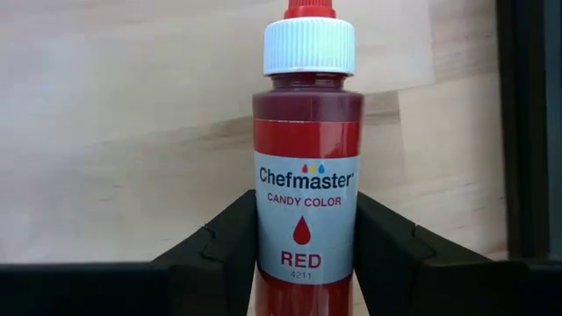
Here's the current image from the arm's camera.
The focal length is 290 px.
1. Estimate the camera's range to the red candy colour bottle at (307, 148).
Roughly 8.5 centimeters.
2. Estimate the camera's range to the spot at pixel (147, 58).
Roughly 13.3 centimeters.
3. Estimate the camera's range to the spot at pixel (323, 64).
Roughly 8.4 centimeters.
4. Estimate the camera's range to the spot at pixel (49, 213).
Roughly 14.0 centimeters.
5. Estimate the camera's range to the spot at pixel (147, 221).
Roughly 14.5 centimeters.
6. Estimate the camera's range to the spot at pixel (205, 85).
Roughly 13.7 centimeters.
7. Taking depth into account, what's the distance between the red candy colour bottle at (307, 148) and the spot at pixel (544, 17)?
The distance is about 13.2 centimeters.
